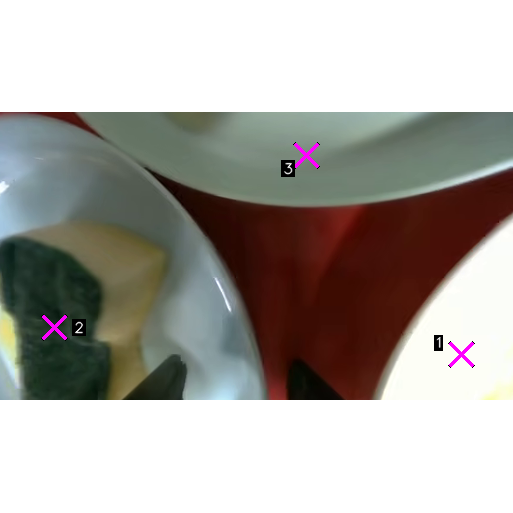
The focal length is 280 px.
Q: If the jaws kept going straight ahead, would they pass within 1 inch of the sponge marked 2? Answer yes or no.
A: No.
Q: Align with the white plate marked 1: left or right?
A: Right.
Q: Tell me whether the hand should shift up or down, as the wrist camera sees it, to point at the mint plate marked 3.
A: Up.
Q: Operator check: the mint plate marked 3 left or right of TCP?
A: Right.
